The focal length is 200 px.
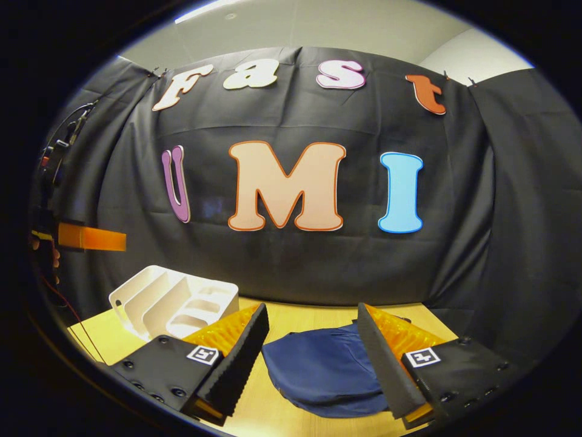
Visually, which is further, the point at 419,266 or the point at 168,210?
the point at 168,210

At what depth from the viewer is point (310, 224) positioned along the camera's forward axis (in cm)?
57.3

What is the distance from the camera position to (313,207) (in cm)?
57.1

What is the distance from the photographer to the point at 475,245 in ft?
1.648

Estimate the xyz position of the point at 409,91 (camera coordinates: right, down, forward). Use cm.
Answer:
(46.0, -61.7, 52.7)

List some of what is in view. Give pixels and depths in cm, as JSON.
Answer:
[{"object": "white plastic bookshelf", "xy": [173, 300], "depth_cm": 39.4}, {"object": "yellow wooden tabletop", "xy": [307, 314], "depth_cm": 56.0}]

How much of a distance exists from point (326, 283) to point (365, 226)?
0.803 feet

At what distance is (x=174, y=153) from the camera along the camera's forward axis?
60.6cm

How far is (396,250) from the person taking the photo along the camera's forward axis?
552 millimetres

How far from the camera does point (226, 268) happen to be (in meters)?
0.625

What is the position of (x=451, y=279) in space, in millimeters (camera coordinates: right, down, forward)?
(605, 268, 522)

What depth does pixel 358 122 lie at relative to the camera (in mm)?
553

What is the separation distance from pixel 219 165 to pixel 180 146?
22.1 centimetres

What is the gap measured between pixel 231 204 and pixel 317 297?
44.0 centimetres

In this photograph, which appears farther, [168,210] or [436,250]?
[168,210]

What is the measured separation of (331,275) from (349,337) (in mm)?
249

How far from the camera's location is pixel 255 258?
610 millimetres
